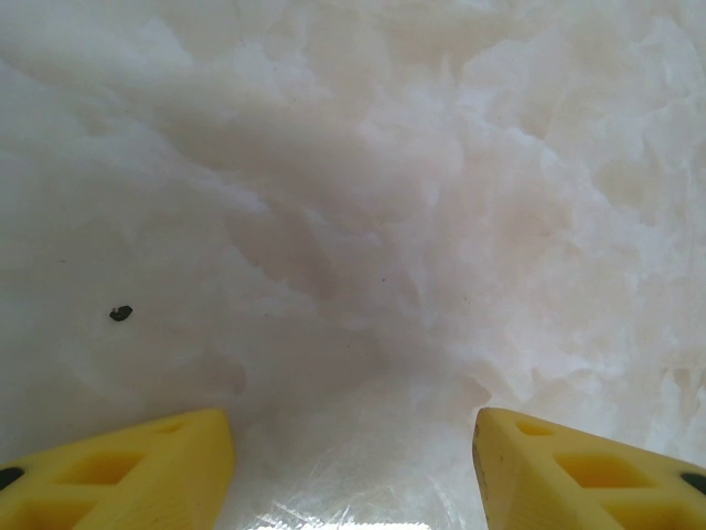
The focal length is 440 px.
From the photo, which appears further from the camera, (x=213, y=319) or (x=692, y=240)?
(x=692, y=240)

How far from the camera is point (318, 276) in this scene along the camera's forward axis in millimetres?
103

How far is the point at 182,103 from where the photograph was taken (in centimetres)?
9.1

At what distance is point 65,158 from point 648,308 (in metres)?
0.178

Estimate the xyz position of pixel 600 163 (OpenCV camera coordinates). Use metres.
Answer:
(0.084, -0.034, 0.141)

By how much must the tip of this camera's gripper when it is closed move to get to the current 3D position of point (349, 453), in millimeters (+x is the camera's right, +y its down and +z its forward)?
(0, 11, 13)

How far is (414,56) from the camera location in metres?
0.113

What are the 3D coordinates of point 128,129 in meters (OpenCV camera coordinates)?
(-0.044, -0.028, 0.087)

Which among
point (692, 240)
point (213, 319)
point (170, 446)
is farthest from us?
point (692, 240)

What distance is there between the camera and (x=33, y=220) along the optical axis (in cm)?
8.1

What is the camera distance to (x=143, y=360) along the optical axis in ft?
0.290

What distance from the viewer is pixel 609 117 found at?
143 mm

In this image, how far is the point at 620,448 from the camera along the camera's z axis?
7.1 centimetres

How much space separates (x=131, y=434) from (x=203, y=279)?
0.033 m

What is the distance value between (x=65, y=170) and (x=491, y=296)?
0.352 feet

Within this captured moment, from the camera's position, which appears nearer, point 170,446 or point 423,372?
point 170,446

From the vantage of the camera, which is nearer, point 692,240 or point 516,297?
point 516,297

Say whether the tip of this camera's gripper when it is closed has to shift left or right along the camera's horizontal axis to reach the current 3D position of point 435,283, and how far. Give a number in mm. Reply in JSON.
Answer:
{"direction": "right", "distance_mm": 23}

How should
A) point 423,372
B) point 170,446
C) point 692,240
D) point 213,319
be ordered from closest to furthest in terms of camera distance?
point 170,446 → point 213,319 → point 423,372 → point 692,240

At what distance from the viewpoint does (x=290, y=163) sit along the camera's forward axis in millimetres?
101

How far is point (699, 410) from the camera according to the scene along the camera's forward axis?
163mm

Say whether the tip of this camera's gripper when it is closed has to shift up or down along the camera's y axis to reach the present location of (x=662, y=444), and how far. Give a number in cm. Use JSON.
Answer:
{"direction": "down", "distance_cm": 2.9}

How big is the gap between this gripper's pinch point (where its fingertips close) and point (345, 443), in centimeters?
1.5

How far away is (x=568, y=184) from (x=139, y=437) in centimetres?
13.4

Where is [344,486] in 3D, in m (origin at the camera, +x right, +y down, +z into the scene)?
(0.000, 0.053, 0.106)

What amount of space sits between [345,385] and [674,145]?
15.0cm

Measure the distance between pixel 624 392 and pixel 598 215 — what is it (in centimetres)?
6.1
